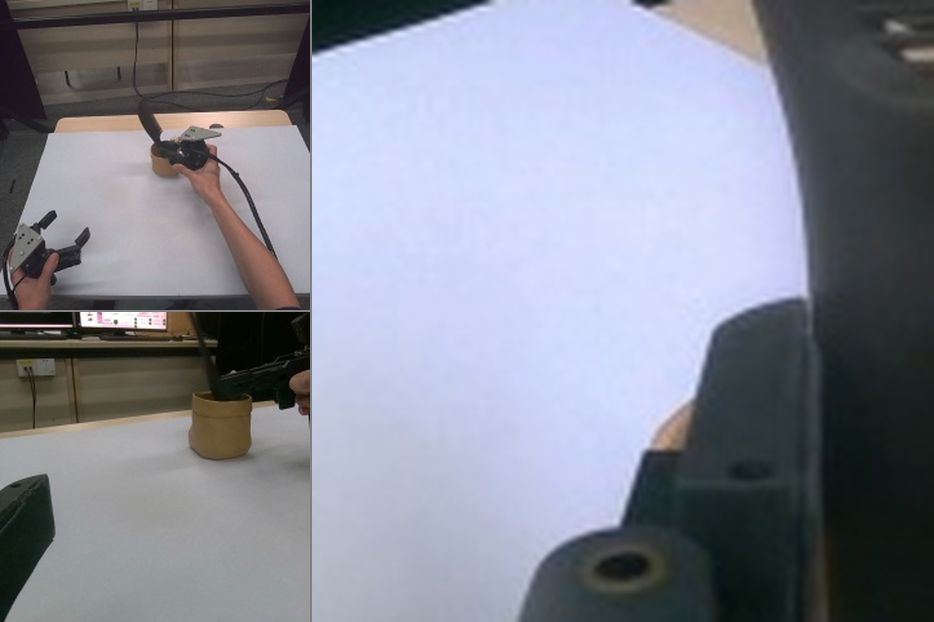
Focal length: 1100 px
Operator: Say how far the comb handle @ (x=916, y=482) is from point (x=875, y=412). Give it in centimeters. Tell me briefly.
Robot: Looks like 0.7 centimetres.
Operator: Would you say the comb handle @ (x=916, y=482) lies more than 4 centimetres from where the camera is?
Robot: Yes
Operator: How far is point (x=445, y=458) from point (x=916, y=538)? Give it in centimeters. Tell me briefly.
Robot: Approximately 16.2 centimetres.
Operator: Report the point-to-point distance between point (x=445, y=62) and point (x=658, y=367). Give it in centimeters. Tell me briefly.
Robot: Roughly 20.9 centimetres.
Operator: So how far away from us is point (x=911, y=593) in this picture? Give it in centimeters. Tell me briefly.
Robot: Looks like 9.2 centimetres.
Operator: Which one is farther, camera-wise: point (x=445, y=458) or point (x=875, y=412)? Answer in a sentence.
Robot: Point (x=445, y=458) sits farther back.
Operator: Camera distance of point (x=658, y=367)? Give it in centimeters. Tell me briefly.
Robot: Roughly 25.6 centimetres.
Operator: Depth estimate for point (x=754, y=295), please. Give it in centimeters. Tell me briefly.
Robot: 27.3 centimetres from the camera.
